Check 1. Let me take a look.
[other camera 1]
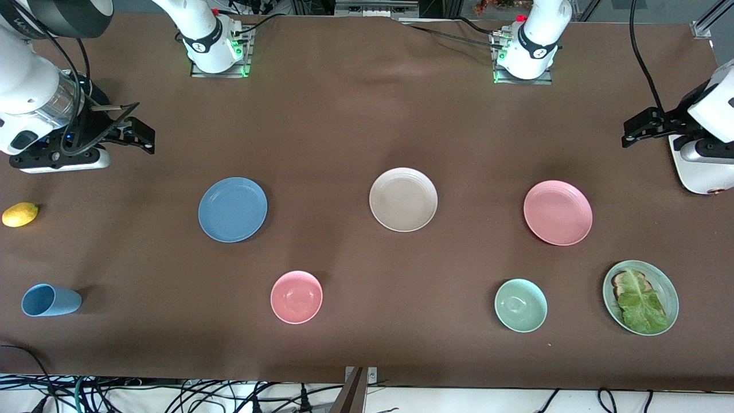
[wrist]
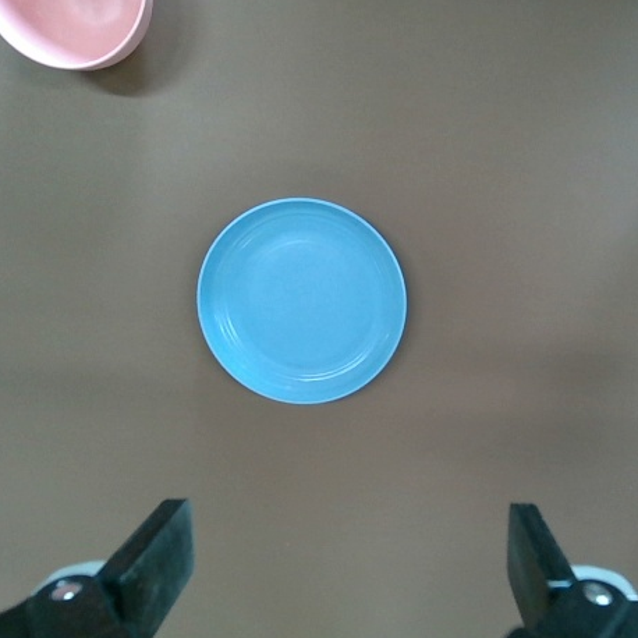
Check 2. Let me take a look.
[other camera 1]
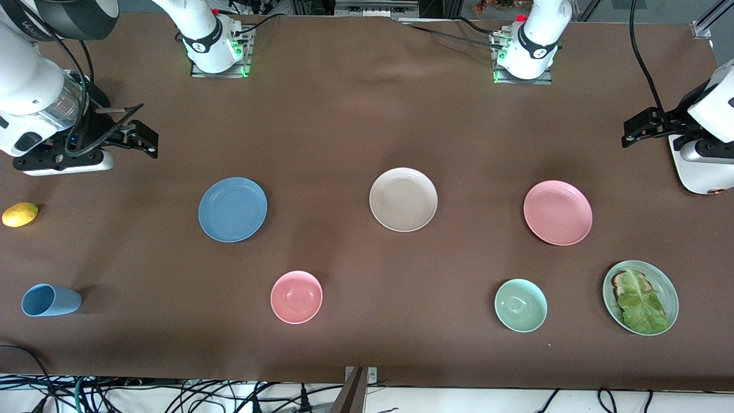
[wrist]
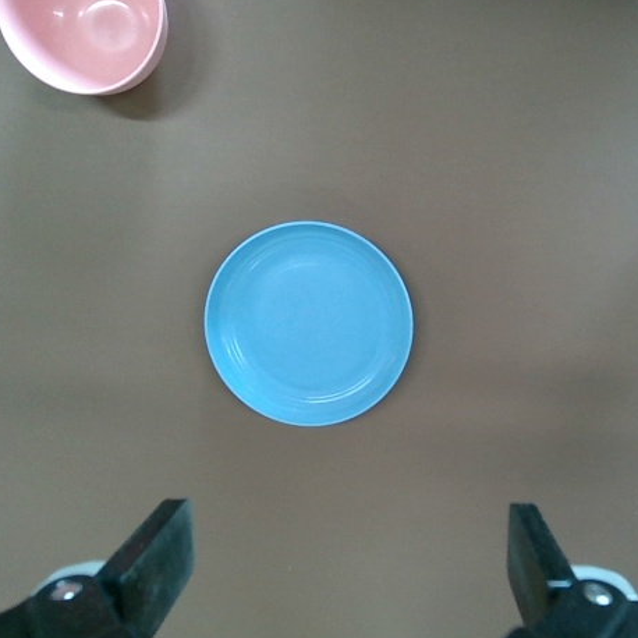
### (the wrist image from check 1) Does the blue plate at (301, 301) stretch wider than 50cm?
No.

